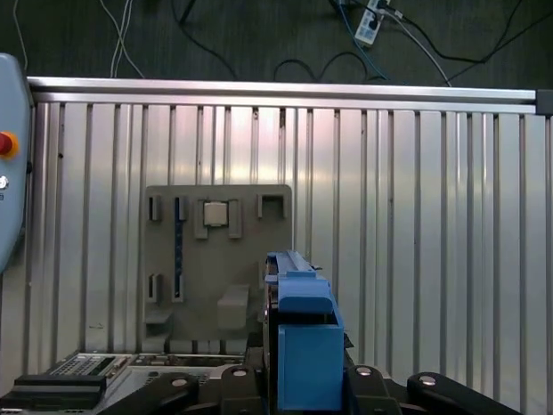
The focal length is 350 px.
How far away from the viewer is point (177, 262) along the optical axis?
0.482 m

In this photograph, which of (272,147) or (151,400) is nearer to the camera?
(151,400)

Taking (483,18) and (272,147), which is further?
(483,18)

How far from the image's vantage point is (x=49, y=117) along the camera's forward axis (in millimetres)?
508

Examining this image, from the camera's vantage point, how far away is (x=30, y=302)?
0.492 m

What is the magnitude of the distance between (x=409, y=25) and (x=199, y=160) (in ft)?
4.199

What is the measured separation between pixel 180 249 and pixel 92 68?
119.7 centimetres

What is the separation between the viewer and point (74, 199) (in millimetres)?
501

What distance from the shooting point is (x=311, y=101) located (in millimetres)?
521

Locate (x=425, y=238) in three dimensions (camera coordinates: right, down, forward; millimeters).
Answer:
(218, 45, 519)

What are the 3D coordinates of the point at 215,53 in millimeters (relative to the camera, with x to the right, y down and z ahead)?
(-237, -592, 1360)

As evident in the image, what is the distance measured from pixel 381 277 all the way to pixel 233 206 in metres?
0.237

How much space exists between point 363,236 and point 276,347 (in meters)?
0.415

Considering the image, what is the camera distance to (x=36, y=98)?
506mm

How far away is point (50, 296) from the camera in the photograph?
49.3cm

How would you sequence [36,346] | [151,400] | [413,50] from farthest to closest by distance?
[413,50] → [36,346] → [151,400]

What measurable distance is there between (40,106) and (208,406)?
0.556m

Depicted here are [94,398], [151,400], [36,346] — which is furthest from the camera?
[36,346]

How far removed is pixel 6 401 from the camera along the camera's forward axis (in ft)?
1.099

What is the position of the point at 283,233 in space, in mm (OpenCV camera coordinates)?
(10, 37, 505)

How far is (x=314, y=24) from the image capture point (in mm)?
1384

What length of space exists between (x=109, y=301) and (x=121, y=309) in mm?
21

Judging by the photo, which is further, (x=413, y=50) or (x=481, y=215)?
(x=413, y=50)
